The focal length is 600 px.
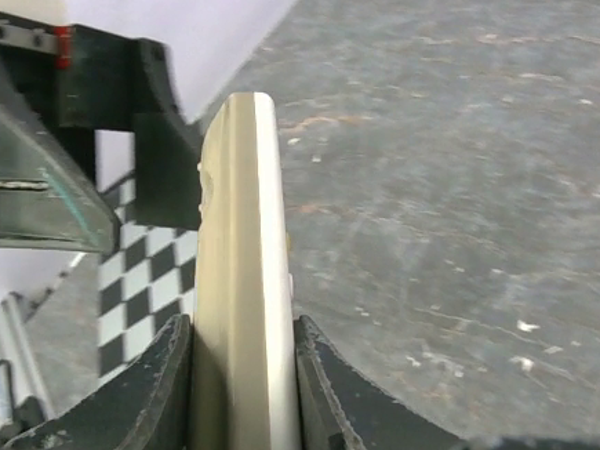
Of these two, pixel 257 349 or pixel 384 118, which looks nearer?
pixel 257 349

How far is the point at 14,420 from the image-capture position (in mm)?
617

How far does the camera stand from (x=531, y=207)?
433 mm

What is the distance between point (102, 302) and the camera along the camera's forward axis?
0.595 metres

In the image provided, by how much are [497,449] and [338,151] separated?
546 mm

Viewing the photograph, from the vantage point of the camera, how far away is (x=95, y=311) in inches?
25.26

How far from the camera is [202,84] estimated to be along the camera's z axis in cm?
79.7

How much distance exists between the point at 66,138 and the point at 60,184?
0.093 meters

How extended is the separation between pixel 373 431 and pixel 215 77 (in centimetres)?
74.8

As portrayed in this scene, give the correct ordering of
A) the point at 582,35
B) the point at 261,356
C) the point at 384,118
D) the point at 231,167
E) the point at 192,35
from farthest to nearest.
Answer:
the point at 192,35 > the point at 384,118 > the point at 582,35 > the point at 231,167 > the point at 261,356

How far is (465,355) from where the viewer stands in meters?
0.401

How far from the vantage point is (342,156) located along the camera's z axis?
56.7 cm

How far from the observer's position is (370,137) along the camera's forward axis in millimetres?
560

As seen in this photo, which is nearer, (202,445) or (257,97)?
(202,445)

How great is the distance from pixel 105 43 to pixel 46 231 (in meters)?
0.127

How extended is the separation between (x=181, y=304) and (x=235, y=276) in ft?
1.343

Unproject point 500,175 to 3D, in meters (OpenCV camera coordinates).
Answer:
(0.148, -0.036, 0.461)

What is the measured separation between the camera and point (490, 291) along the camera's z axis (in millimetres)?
415

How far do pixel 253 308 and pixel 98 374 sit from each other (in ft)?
1.518

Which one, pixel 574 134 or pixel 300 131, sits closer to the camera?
pixel 574 134

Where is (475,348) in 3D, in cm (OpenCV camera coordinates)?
(11.4, 8.2, 39.9)

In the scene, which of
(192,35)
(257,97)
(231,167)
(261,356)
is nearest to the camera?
(261,356)

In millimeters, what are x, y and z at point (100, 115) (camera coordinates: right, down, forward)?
(-103, -56, 301)
